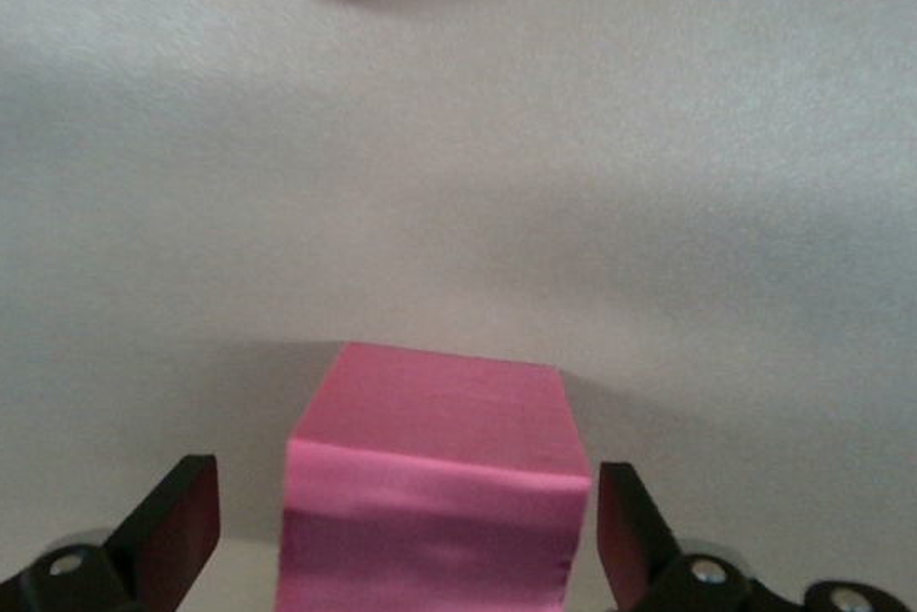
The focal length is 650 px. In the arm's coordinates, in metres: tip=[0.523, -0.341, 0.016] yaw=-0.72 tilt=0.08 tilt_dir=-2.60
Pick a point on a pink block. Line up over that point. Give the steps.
Pink block: pixel (438, 472)
Where the gripper would land: (408, 494)
Gap right in the picture ≈ 0.010 m
Gap up in the picture ≈ 0.027 m
Picture right, in the arm's axes = (cos(yaw), sin(yaw)) = (cos(-0.72), sin(-0.72)) = (0.752, -0.659)
Picture up, in the arm's axes = (-sin(yaw), cos(yaw)) = (0.659, 0.752)
Move = gap right · picture right + gap up · picture up = 0.010 · (0.752, -0.659) + 0.027 · (0.659, 0.752) = (0.025, 0.014) m
Goal = tip + move = (0.523, -0.341) + (0.025, 0.014) = (0.548, -0.327) m
Length of the move = √(0.025² + 0.014²) = 0.029 m
Lined up already (within 0.02 m)? 0.029 ≥ 0.02, so no
